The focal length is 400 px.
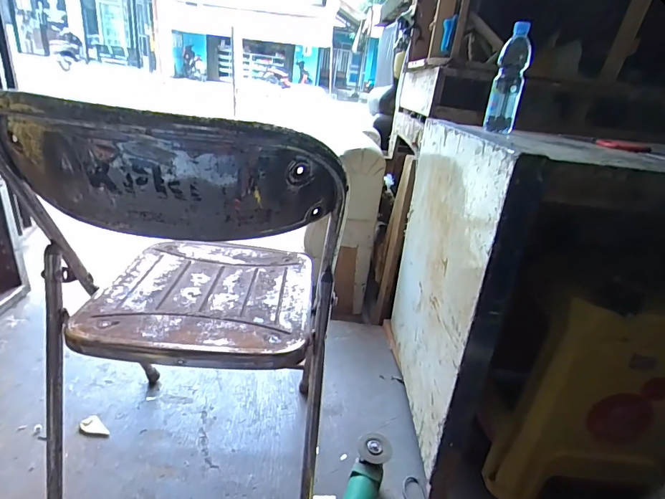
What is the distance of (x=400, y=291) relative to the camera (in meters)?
1.231

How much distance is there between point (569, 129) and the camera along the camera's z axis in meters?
1.206

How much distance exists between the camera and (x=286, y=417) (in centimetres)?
100.0

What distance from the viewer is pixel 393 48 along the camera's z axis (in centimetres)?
202.7

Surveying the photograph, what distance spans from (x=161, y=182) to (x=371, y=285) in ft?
4.132

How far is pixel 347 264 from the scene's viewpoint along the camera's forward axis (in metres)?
1.541

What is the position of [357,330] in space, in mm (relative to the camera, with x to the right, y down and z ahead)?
(83, 272, 1347)

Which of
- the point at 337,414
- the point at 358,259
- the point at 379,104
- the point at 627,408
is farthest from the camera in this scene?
the point at 379,104

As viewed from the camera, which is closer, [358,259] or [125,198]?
[125,198]

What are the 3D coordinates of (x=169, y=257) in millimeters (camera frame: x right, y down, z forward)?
(-338, 16, 828)

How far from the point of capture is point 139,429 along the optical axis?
92.5 centimetres

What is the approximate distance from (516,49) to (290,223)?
0.727m

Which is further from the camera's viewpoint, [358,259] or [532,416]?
[358,259]

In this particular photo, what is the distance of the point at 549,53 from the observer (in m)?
1.189

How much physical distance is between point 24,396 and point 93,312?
54.5 cm

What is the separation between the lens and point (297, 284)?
785 mm

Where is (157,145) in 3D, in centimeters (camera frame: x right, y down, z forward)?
(-16.6, -9.8, 37.8)

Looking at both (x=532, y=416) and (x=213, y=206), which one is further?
(x=532, y=416)

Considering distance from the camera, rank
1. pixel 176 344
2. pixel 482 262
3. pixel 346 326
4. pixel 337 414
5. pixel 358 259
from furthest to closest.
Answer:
pixel 358 259
pixel 346 326
pixel 337 414
pixel 482 262
pixel 176 344

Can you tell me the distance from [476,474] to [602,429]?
281 millimetres

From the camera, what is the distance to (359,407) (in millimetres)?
1071

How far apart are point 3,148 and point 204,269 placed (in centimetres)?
40.2

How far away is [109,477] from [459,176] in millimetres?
931
